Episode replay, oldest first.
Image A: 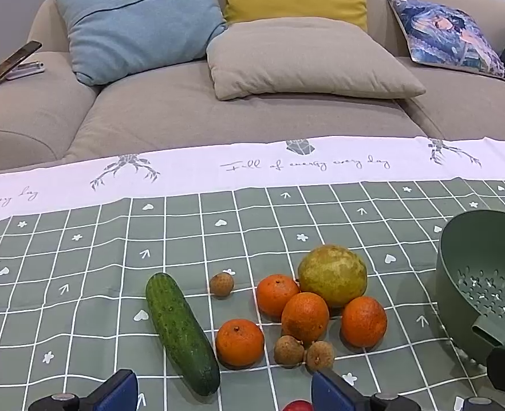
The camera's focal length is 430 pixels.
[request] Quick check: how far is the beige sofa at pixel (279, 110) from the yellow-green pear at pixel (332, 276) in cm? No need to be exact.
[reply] Roughly 51 centimeters in a straight line.
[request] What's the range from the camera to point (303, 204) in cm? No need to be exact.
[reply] The depth is 58 centimeters.
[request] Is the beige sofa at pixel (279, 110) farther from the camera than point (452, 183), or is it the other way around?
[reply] That would be the beige sofa at pixel (279, 110).
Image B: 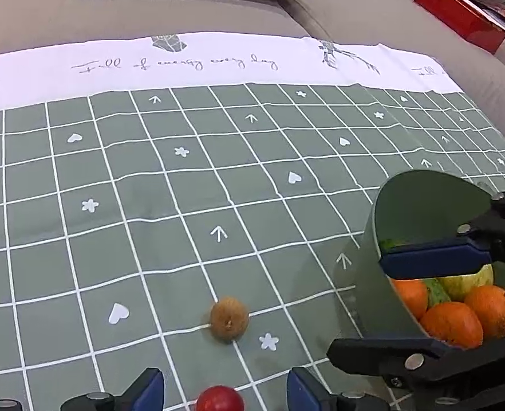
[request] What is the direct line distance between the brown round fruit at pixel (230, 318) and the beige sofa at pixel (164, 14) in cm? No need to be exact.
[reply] 54 centimeters
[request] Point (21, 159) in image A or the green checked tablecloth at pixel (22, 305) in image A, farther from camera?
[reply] I'd go with point (21, 159) in image A.
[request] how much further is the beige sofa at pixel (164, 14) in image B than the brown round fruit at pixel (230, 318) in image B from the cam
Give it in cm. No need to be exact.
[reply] 36 centimeters, approximately.
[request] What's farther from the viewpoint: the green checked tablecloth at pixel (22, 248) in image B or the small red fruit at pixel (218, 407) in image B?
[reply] The farther one is the green checked tablecloth.
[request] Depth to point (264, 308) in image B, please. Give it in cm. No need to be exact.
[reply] It's about 30 centimeters away.
